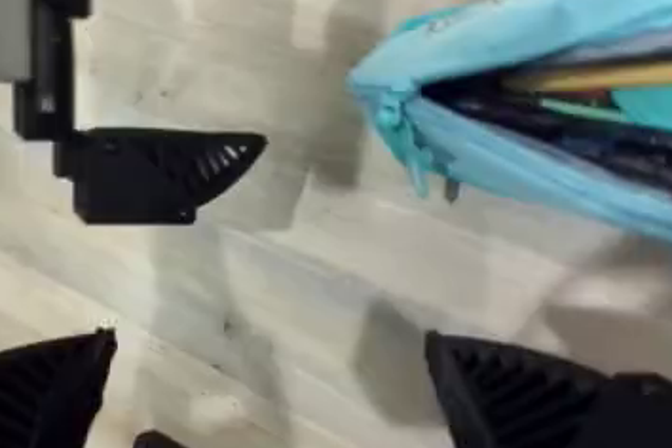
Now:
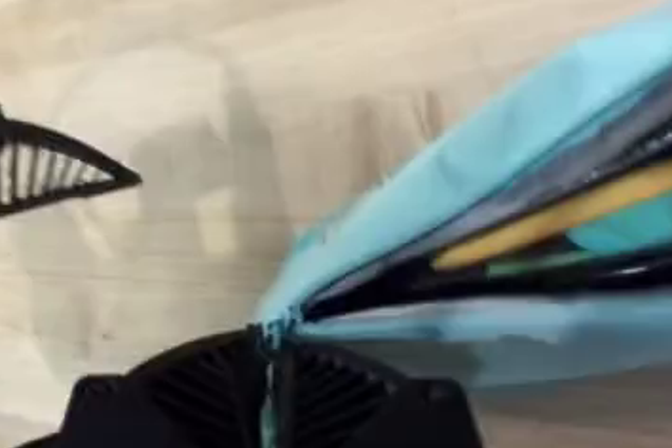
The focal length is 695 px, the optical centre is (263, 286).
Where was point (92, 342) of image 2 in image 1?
[147, 95]
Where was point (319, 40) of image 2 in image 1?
out of view
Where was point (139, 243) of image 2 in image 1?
[227, 17]
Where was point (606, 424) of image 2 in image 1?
[581, 269]
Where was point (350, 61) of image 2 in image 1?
out of view
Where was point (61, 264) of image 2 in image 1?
[140, 15]
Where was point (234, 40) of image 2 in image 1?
out of view
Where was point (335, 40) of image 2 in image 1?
out of view
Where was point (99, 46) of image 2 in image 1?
out of view
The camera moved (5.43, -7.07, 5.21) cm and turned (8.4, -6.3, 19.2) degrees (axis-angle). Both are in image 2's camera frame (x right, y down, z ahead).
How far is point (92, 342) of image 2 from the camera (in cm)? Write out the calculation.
Match in image 1: (147, 95)
Lens distortion: small
Corrected for the turn = (147, 95) rotated by (-8.4, 6.3, -19.2) degrees = (188, 235)
Shift in y = 235 - 342 = -107 px
Pixels from centre = 235 - 286 = -51 px
Depth = (focal length × move down - pixels from centre × move ahead) / shift = (695 × (-7.07) - (-51) × 5.21) / (-107) = (-4913.65 - (-265.71)) / (-107) = -4647.94 / (-107) = 43.4 cm
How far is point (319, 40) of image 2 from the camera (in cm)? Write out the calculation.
Match in image 1: out of view, so can't triangulate
Depth by eye ≈ 32.5 cm
